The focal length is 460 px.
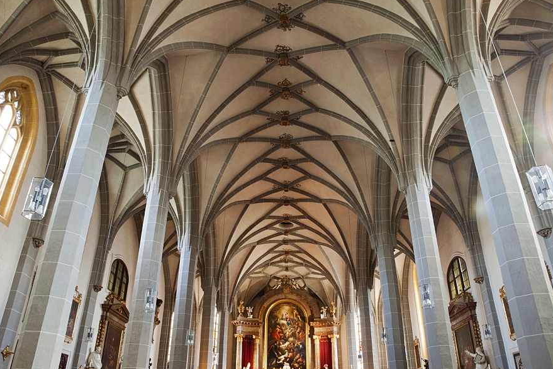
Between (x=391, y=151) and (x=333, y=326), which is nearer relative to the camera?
(x=391, y=151)

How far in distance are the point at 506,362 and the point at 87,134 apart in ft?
48.3

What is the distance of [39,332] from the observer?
22.9 feet

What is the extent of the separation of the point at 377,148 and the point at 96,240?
1137 centimetres

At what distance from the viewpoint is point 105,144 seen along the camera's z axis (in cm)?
917

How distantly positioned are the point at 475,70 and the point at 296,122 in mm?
9384

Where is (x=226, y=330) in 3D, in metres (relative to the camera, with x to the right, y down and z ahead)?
(-2.92, 8.48, 26.43)

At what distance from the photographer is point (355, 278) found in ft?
76.2

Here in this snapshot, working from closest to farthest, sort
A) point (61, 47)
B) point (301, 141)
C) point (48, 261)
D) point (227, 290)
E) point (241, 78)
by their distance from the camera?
point (48, 261)
point (61, 47)
point (241, 78)
point (301, 141)
point (227, 290)

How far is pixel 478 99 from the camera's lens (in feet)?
28.6

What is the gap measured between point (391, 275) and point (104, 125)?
11184mm

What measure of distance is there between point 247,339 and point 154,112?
2287 centimetres

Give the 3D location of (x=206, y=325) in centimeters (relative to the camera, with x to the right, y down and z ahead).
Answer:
(-316, 640, 2058)

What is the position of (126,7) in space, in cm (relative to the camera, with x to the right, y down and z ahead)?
(-351, -416, 1078)

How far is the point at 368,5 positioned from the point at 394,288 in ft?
30.6

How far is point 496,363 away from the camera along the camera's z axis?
15606mm

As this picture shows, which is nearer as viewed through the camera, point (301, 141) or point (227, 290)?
point (301, 141)

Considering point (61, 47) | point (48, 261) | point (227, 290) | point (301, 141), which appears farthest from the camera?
point (227, 290)

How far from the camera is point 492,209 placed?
7.72 metres

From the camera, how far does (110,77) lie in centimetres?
983

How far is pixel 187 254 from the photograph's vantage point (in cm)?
1724

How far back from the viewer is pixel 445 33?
10.3 m
